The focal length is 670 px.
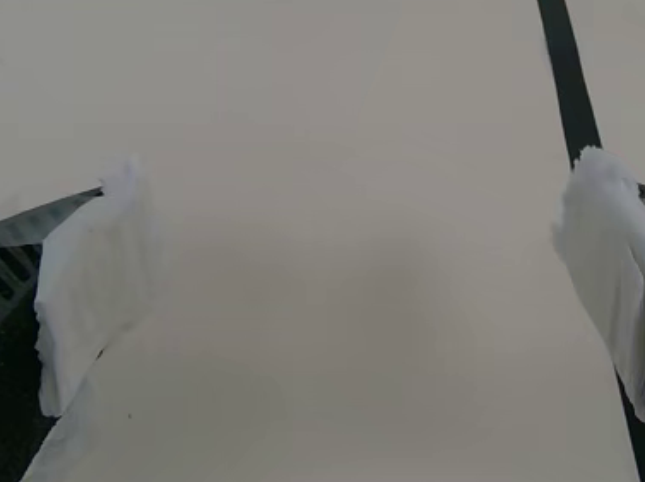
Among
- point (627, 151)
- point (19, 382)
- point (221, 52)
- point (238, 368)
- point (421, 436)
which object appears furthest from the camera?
point (221, 52)

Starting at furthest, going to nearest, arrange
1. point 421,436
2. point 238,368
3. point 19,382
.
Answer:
1. point 238,368
2. point 421,436
3. point 19,382

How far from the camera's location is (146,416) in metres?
0.30

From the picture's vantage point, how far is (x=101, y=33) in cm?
45.2

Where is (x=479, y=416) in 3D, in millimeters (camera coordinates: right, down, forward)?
(66, 74, 281)

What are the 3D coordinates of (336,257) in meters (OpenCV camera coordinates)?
(0.007, 0.008, 0.333)

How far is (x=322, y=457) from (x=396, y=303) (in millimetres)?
77

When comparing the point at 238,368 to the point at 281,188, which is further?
the point at 281,188

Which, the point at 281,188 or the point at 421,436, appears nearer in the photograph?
the point at 421,436

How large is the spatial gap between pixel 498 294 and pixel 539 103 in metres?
0.14

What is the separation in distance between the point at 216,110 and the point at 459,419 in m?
0.23

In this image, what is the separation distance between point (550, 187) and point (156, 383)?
0.710 feet

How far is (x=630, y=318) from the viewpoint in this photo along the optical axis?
89mm

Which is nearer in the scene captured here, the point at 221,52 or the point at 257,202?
the point at 257,202

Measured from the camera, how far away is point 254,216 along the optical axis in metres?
0.35

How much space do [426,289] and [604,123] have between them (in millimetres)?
154

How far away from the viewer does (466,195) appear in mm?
348

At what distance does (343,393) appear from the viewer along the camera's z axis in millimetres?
293

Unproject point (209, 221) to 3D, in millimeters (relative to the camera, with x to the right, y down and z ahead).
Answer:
(-57, -10, 353)

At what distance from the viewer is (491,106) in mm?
385

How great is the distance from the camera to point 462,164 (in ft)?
1.18

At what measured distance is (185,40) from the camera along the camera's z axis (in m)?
0.44
